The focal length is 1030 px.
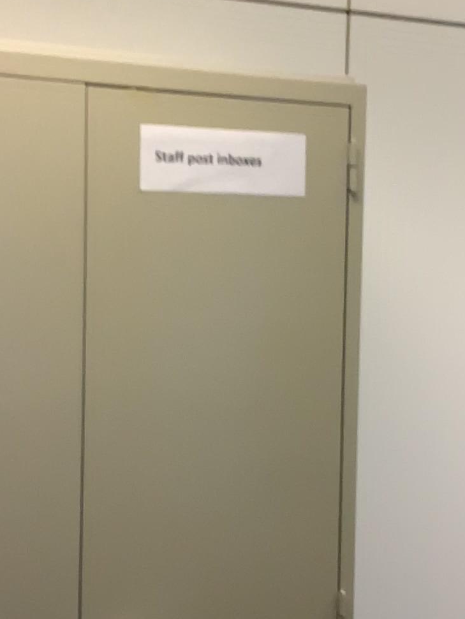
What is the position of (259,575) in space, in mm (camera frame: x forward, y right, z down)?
(1776, 47, 457)

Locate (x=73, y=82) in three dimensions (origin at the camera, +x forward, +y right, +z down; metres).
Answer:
(1.59, -0.25, -0.35)

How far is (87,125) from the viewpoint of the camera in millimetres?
1602

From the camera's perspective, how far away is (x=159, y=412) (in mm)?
1679

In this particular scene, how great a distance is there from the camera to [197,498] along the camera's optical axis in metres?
1.72

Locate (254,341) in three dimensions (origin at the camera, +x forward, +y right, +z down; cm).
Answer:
(174, 4, 5)

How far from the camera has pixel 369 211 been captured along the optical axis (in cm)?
239

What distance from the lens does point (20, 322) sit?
1.58 metres

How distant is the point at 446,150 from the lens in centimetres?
246

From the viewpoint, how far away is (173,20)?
84.7 inches

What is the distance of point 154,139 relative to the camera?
5.38 feet

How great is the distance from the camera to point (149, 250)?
1.65 m
